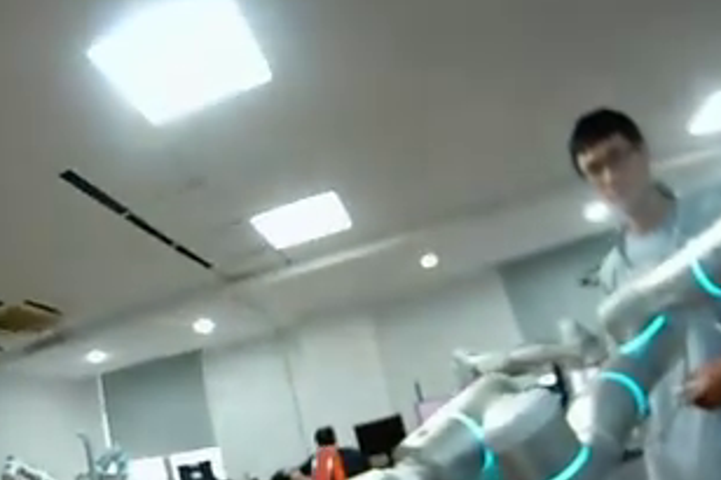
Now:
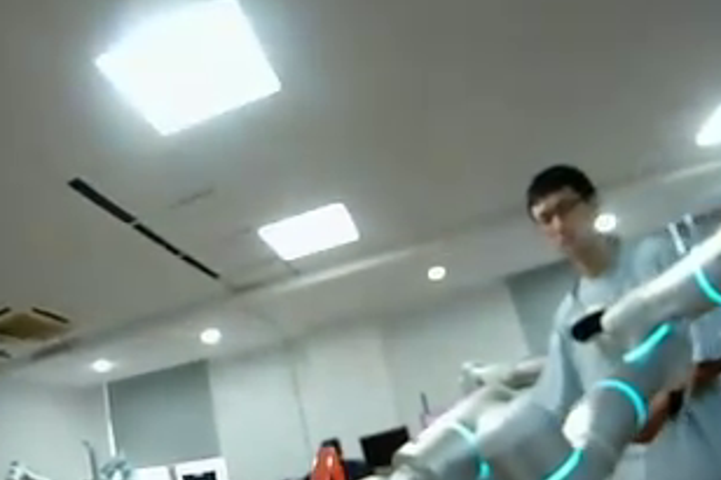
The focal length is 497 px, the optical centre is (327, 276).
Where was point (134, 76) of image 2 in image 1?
[125, 65]
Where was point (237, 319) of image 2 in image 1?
[229, 309]
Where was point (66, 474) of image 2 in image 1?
[62, 467]
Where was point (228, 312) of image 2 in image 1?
[220, 302]
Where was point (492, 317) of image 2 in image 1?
[484, 304]
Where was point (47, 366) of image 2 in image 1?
[41, 358]
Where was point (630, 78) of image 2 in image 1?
[623, 67]
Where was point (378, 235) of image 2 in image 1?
[369, 223]
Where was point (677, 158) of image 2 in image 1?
[670, 146]
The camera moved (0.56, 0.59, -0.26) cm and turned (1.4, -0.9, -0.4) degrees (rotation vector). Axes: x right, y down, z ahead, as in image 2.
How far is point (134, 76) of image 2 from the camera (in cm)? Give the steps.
Same point in image 1: (125, 65)
Lens distortion: too large to triangulate
Estimated depth ≈ 168.3 cm
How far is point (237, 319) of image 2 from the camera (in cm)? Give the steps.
Same point in image 1: (229, 309)
Lens distortion: small
Without the rotation = (229, 309) rotated by (-1.4, 0.9, 0.4) degrees = (237, 320)
Disparity in y = 320 − 319 = 1 px, too small to triangulate
Estimated depth ≈ 462.9 cm
